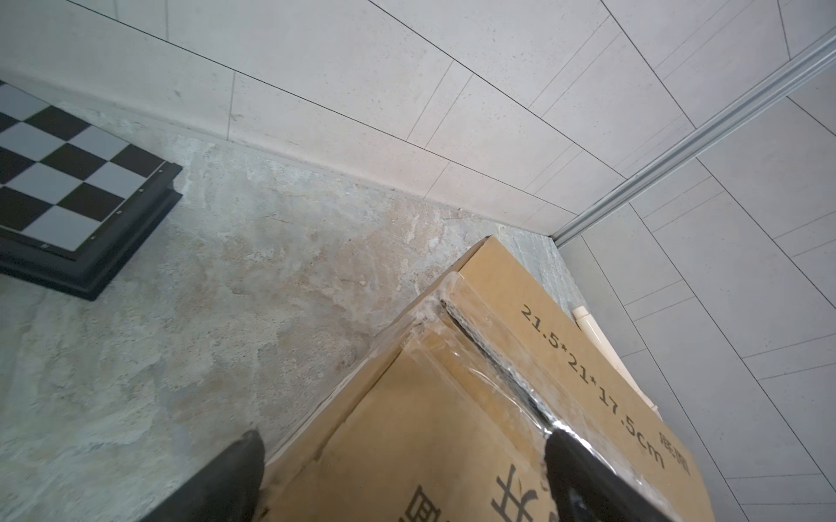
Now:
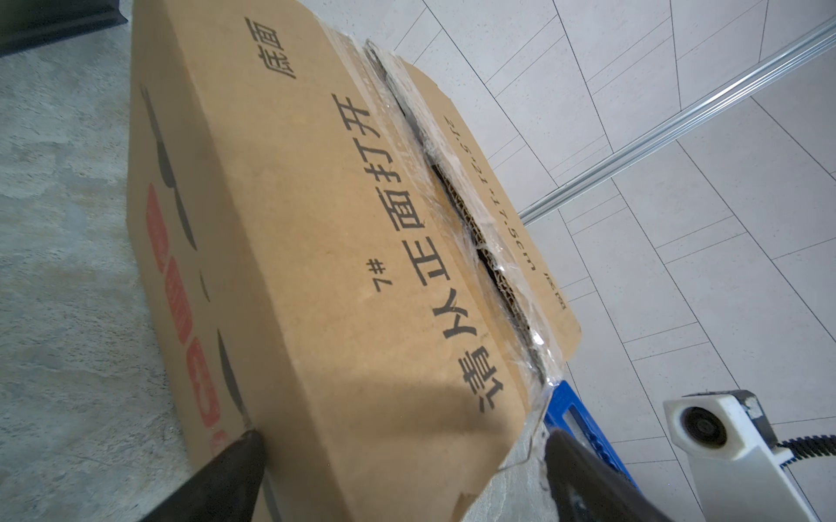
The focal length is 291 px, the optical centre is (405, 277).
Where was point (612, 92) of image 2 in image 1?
[689, 69]
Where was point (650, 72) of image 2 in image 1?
[742, 33]
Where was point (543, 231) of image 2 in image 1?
[613, 230]
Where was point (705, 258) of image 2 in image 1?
out of view
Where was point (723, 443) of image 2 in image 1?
moved
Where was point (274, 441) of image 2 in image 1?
moved
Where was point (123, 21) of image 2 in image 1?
[184, 197]
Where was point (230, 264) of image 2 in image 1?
out of view
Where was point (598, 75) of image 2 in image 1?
[668, 59]
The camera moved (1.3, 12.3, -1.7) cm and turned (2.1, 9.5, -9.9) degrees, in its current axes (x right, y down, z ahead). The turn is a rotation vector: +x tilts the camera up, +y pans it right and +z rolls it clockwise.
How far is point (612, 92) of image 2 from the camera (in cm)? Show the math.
In image 1: (689, 69)
Lens distortion: small, but non-square pixels can throw off triangulation
Depth by eye ≈ 57.2 cm
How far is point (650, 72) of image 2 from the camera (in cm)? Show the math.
In image 1: (742, 33)
Lens distortion: small, but non-square pixels can throw off triangulation
Depth by eye ≈ 54.9 cm
